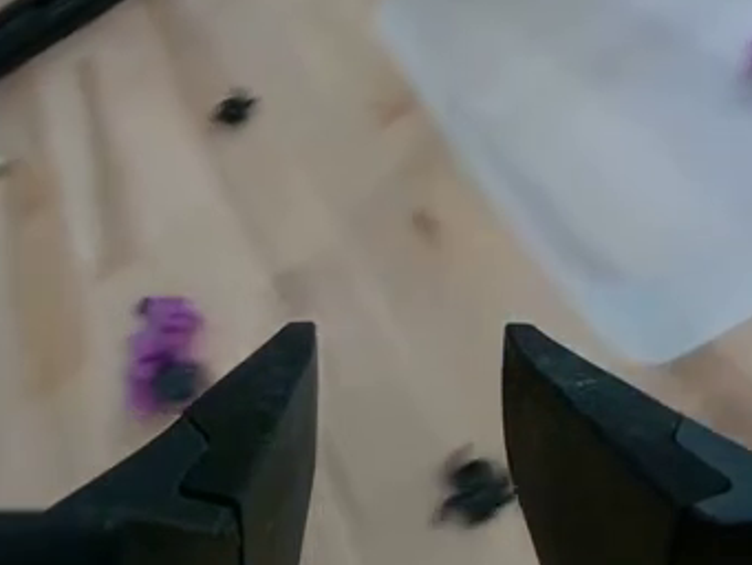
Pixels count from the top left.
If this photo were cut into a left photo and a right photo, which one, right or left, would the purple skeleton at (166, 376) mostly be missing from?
Right
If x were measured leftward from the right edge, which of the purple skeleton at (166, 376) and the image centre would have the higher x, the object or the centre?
The object
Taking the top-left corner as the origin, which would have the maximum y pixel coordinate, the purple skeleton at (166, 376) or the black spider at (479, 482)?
The black spider
